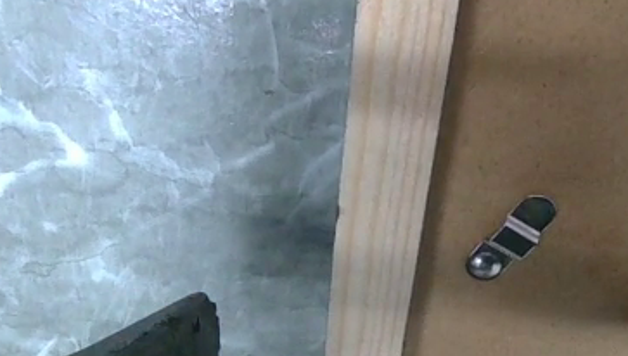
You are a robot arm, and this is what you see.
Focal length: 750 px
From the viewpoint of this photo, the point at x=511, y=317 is 6.1 inches away.
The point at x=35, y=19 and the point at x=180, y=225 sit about 1.9 inches from each other.
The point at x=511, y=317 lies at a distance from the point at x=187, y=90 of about 3.1 inches.
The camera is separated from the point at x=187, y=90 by 5.8 inches.
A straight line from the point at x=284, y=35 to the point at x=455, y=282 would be 2.4 inches long.
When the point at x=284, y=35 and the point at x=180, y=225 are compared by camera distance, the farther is the point at x=180, y=225.
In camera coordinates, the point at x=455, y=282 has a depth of 6.0 inches.
